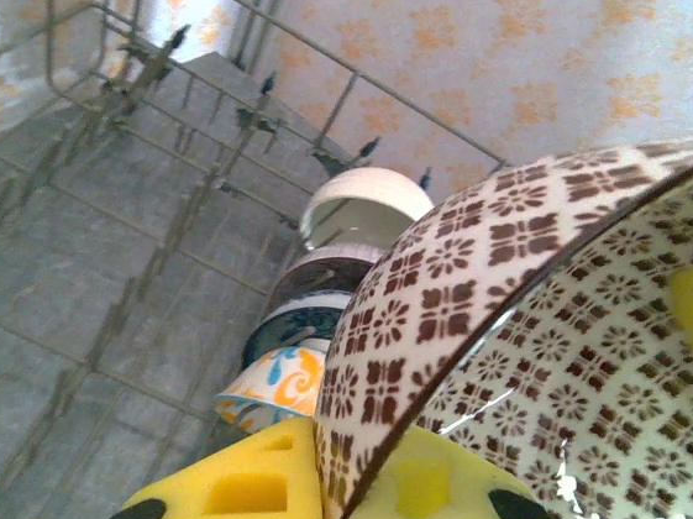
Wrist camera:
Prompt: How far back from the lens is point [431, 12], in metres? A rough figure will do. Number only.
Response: 0.54

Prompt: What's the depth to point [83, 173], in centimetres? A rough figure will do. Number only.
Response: 41

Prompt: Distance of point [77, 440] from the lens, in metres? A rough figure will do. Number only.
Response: 0.30

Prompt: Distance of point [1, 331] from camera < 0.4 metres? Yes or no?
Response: yes

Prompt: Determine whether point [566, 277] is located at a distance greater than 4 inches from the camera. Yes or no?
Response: yes

